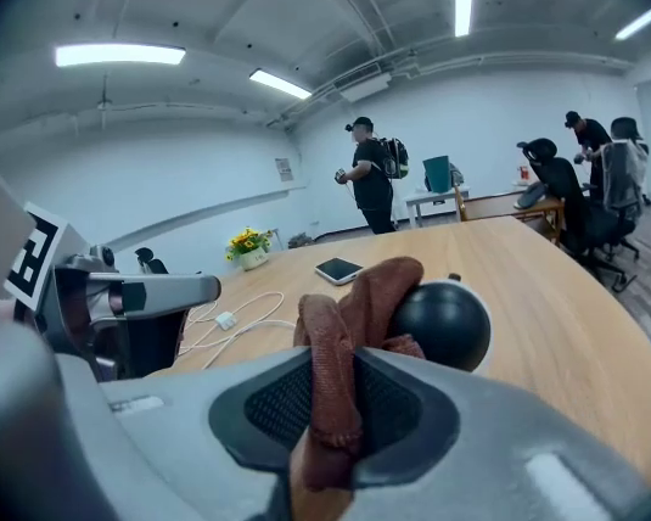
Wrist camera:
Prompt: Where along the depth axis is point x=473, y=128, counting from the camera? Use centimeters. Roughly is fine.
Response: 220

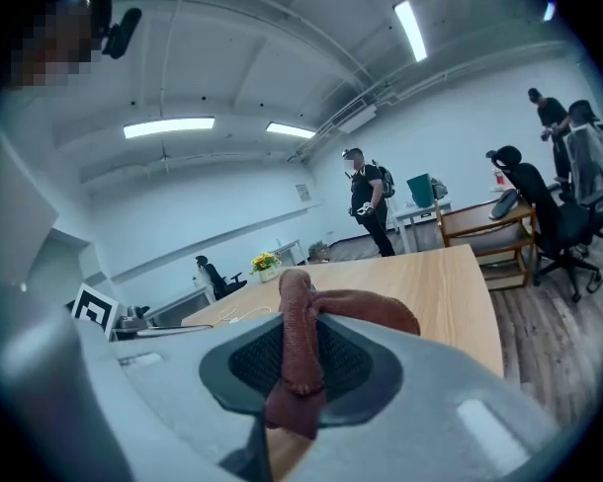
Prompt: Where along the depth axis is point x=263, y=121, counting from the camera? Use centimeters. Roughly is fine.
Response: 236

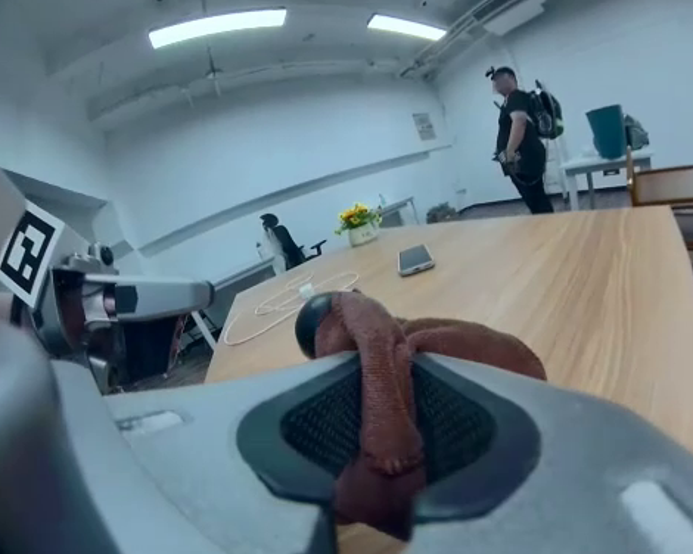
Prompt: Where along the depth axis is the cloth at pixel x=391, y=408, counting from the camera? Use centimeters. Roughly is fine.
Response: 9

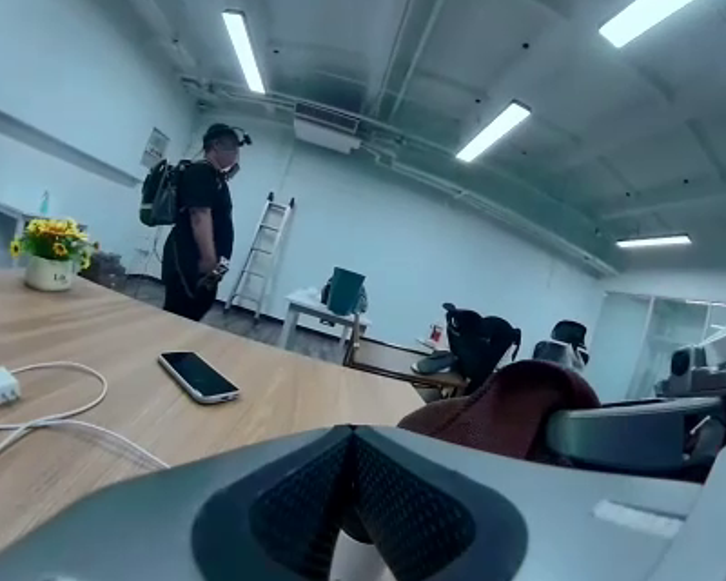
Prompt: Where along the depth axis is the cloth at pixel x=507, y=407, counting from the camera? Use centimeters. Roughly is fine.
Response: 13

